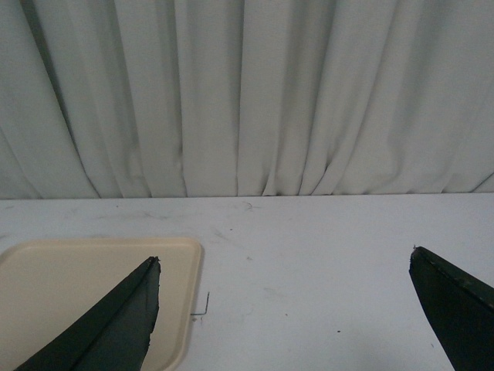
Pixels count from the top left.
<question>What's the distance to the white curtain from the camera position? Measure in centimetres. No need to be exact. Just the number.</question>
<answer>49</answer>
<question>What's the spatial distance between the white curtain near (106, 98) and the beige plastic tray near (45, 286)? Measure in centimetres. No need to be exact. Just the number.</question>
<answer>30</answer>
